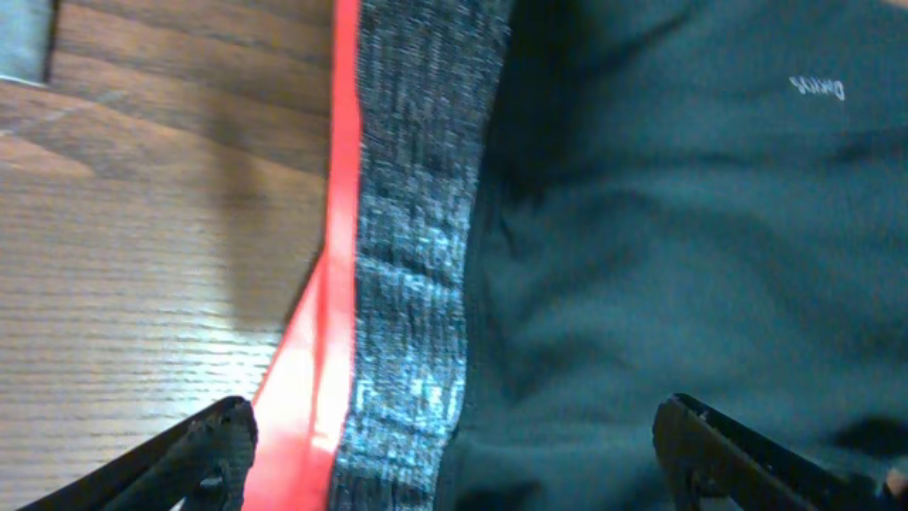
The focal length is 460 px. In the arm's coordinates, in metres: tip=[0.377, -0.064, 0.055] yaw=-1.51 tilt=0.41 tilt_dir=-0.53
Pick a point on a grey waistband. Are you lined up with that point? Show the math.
Grey waistband: pixel (413, 286)
Where the gripper would land: (420, 352)
Error right in the picture ≈ -0.001 m
Error up in the picture ≈ 0.019 m
Picture right, in the arm's axes = (cos(yaw), sin(yaw)) = (cos(-1.51), sin(-1.51)) = (0.061, -0.998)
Picture up, in the arm's axes = (-sin(yaw), cos(yaw)) = (0.998, 0.061)
Move = error right · picture right + error up · picture up = -0.001 · (0.061, -0.998) + 0.019 · (0.998, 0.061) = (0.019, 0.002) m
New position = tip + move = (0.377, -0.064) + (0.019, 0.002) = (0.396, -0.062) m
Distance to move = √(0.019² + 0.002²) = 0.019 m
Lined up (within 0.02 m)? 0.019 < 0.02, so yes
